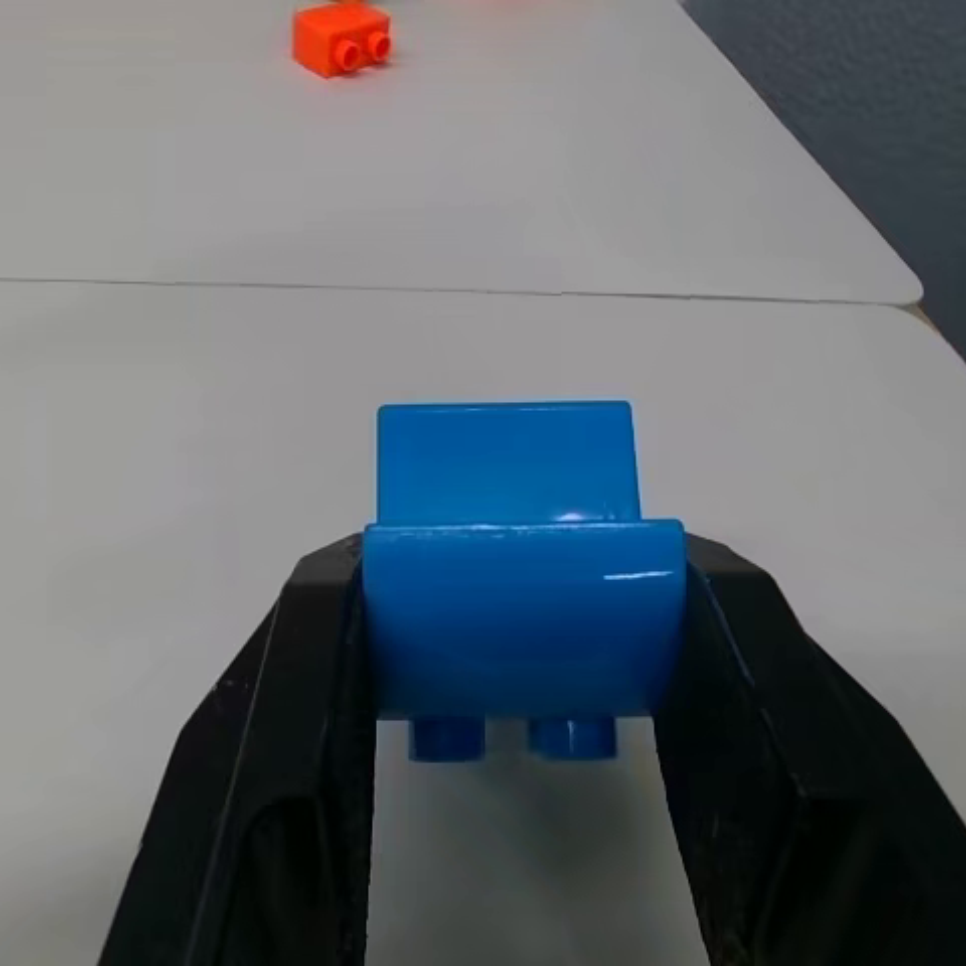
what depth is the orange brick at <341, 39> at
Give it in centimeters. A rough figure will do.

31 centimeters

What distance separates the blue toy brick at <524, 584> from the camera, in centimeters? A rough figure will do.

8 centimeters

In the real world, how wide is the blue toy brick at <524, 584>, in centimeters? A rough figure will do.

3 centimeters

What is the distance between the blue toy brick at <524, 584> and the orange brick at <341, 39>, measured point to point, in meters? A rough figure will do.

0.31 meters

